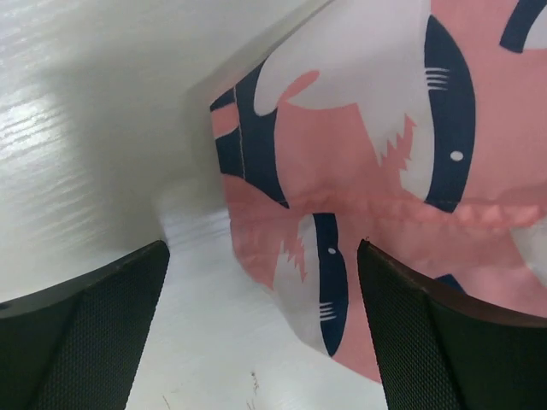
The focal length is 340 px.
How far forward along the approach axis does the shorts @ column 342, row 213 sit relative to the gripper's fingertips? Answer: About 1.4 centimeters.
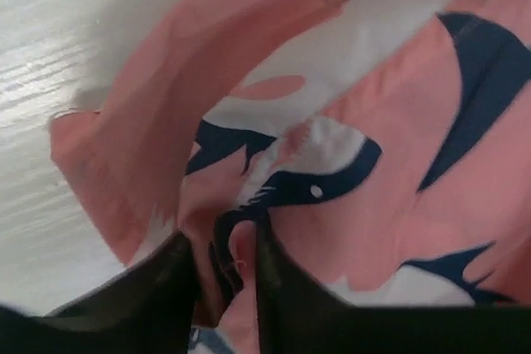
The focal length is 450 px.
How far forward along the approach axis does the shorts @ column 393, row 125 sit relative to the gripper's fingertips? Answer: About 1.5 centimeters.
